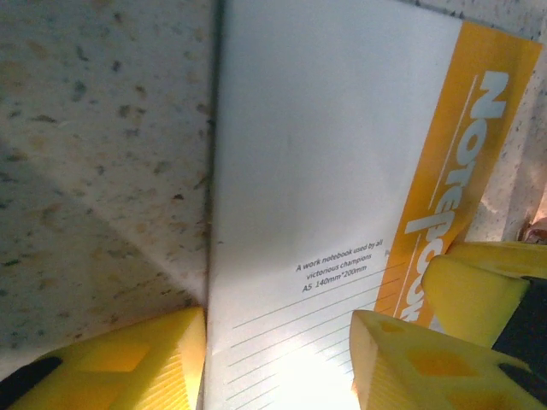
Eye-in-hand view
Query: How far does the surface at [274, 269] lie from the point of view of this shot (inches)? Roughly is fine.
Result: Approximately 4 inches.
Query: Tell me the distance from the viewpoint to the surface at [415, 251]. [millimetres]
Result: It's roughly 143 millimetres from the lens.
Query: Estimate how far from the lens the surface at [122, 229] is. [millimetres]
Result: It's about 71 millimetres away.
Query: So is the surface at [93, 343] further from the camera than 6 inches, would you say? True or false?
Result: false
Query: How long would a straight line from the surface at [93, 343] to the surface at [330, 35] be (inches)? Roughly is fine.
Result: roughly 3 inches
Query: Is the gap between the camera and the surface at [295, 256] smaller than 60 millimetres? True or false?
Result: false
